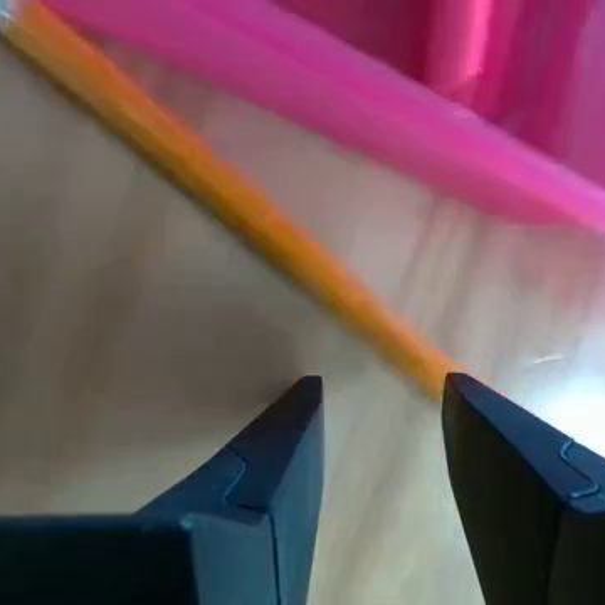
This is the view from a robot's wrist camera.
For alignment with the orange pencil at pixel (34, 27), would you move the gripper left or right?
Left.

